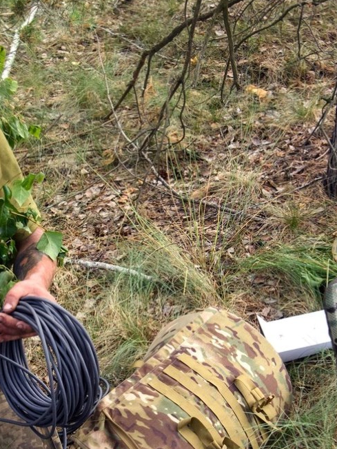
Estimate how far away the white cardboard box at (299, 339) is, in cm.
334.0
